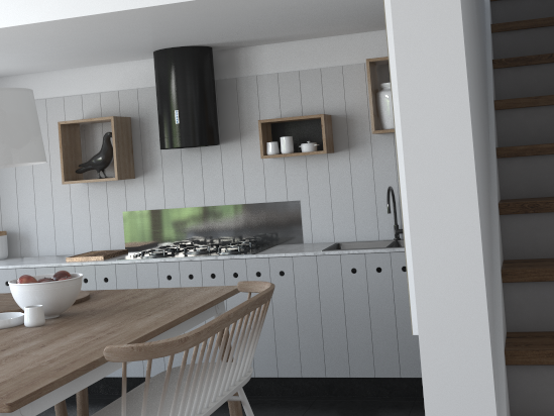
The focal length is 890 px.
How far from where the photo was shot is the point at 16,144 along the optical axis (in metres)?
3.26

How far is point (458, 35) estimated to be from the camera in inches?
89.2

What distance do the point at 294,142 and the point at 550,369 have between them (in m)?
3.77

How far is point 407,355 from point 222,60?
238 cm

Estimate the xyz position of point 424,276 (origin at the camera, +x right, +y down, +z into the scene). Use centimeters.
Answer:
(38, 17, 233)

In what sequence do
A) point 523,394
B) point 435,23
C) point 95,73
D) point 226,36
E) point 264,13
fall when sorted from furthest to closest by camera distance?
point 95,73, point 226,36, point 264,13, point 523,394, point 435,23

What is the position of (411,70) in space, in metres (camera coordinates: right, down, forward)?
(0.34, -0.36, 2.30)

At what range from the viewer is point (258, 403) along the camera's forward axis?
5.60 m

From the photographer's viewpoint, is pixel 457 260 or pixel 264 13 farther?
pixel 264 13

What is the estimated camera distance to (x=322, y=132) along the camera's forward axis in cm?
586

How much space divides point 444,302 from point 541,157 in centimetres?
120

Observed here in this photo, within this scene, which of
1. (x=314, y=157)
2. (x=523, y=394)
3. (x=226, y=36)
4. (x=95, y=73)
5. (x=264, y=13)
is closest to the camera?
(x=523, y=394)

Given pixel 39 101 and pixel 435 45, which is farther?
pixel 39 101

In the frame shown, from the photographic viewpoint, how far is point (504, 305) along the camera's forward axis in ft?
9.29

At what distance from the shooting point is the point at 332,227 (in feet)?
20.2

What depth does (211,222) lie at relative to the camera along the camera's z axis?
6369mm

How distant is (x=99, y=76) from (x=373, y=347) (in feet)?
9.25

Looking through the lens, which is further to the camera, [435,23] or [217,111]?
[217,111]

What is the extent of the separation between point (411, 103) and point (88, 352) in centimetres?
138

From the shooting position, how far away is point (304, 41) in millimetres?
6110

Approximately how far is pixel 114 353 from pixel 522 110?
6.17ft

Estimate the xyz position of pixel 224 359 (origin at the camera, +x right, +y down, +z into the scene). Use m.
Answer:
(-0.19, 0.56, 3.36)

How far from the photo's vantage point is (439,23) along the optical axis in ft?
7.46
